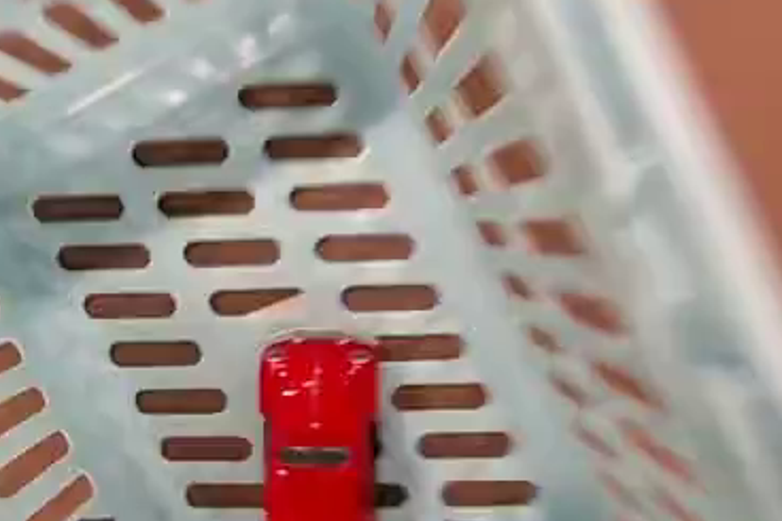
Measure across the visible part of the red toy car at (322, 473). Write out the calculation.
True span ≈ 4.0 cm
Opposite edges: (266, 473), (372, 473)
Apparent span = 372 - 266 = 106 px
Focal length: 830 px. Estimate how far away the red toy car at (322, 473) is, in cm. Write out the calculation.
Distance from the camera = focal length * true span / apparent span = 830 * 4.0 / 106 = 31.3 cm
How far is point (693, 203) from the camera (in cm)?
13.6
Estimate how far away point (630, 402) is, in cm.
20.8
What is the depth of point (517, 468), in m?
0.33
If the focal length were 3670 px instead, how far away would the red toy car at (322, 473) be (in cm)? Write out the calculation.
Distance from the camera = focal length * true span / apparent span = 3670 * 4.0 / 106 = 138.5 cm
